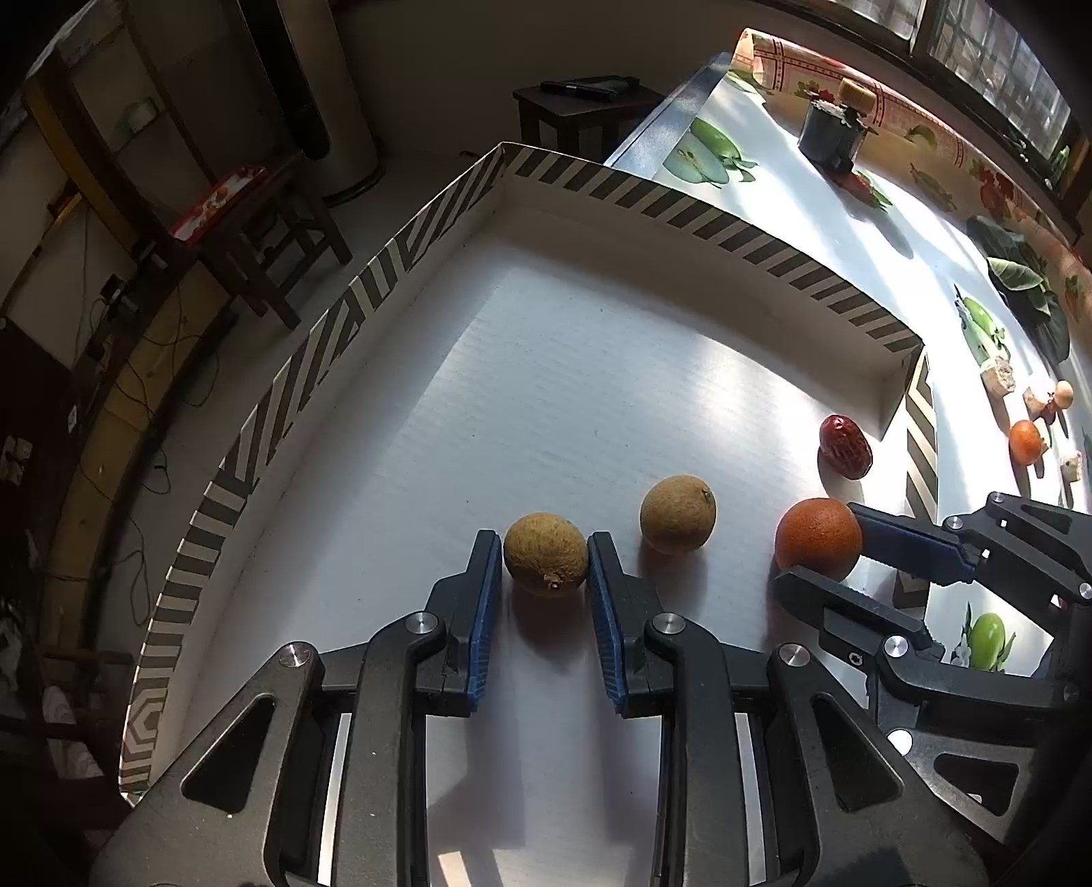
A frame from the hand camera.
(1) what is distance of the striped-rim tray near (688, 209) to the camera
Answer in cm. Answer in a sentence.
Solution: It's 15.6 centimeters away.
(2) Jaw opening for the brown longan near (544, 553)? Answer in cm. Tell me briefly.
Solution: The brown longan near (544, 553): about 2.3 centimeters.
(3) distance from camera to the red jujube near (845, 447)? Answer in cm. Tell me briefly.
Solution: Depth: 12.7 centimeters.
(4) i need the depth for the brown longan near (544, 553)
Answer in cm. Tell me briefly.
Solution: 10.8 centimeters from the camera.
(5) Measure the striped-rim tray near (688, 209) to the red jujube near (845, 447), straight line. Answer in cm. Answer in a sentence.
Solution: The distance is about 11.9 centimeters.
